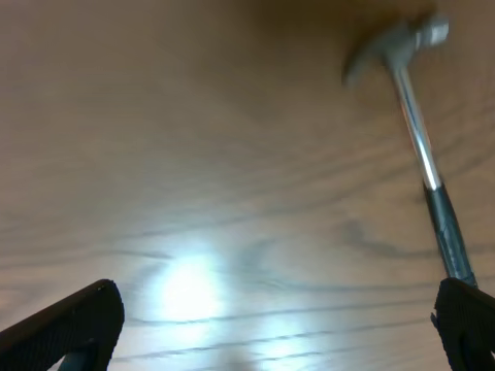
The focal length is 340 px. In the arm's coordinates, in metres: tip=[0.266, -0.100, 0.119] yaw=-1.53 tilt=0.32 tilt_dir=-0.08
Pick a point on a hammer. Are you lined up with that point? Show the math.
Hammer: pixel (406, 37)
Spot straight below the gripper: (265, 214)
Offset right in the image ≈ 0.083 m
Offset up in the image ≈ 0.109 m
Image right, in the arm's axes = (cos(yaw), sin(yaw)) = (cos(-1.53), sin(-1.53)) = (0.041, -0.999)
Image up, in the arm's axes = (-sin(yaw), cos(yaw)) = (0.999, 0.041)
Move = offset right × image right + offset up × image up = 0.083 × (0.041, -0.999) + 0.109 × (0.999, 0.041) = (0.112, -0.078) m
Target = tip + move = (0.266, -0.100) + (0.112, -0.078) = (0.378, -0.178) m
Distance to move = √(0.112² + (-0.078)²) = 0.136 m
Lined up (within 0.02 m)? 0.136 ≥ 0.02, so no
